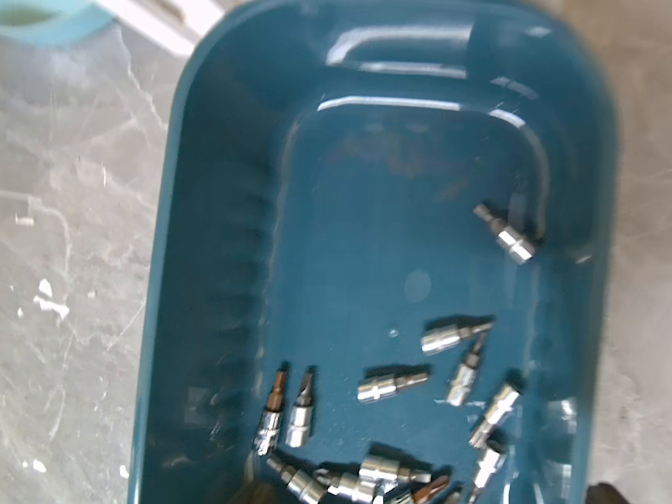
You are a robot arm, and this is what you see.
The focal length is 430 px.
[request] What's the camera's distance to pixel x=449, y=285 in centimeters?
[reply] Roughly 20.5 centimetres.
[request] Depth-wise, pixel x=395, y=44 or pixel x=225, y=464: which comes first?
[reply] The closer one is pixel x=395, y=44.
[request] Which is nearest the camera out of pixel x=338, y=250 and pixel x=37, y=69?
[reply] Pretty sure it's pixel x=338, y=250.
